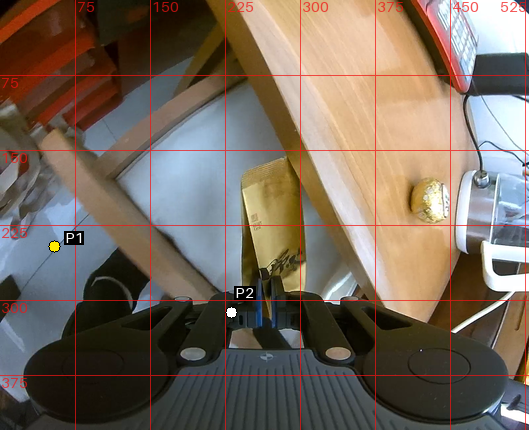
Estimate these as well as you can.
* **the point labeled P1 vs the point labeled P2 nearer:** The point labeled P2
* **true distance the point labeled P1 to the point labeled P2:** 0.83 metres
